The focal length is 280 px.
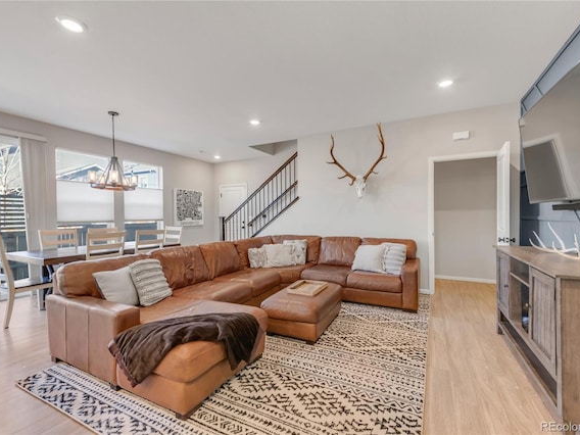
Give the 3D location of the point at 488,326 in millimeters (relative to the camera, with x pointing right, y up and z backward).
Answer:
(2136, -1172, -3104)

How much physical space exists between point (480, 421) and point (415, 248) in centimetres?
274

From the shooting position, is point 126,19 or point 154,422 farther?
point 126,19

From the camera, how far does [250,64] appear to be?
2.74 meters

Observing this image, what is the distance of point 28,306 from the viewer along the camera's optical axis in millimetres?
3637

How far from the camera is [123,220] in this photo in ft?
17.9

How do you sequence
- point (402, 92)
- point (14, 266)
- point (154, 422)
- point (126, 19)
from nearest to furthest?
point (154, 422)
point (126, 19)
point (402, 92)
point (14, 266)

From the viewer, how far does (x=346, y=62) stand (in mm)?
2753

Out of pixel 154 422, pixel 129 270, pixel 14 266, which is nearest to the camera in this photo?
pixel 154 422

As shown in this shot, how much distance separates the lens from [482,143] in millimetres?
4042

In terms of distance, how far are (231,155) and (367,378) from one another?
588 cm

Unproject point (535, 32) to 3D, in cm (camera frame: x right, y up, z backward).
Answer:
(200, 152, -237)

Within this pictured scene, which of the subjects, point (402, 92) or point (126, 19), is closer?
point (126, 19)

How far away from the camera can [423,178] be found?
4.41m

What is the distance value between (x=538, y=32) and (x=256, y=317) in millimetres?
3274

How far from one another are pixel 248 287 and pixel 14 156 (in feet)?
13.5

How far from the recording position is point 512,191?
3937mm

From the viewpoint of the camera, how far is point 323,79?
309 cm

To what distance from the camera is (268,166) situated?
7.05 m

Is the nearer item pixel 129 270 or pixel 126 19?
pixel 126 19

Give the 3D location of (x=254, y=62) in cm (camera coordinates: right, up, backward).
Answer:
(-35, 150, -271)

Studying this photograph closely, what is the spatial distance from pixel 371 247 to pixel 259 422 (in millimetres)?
2871

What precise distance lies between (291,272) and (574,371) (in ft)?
9.52
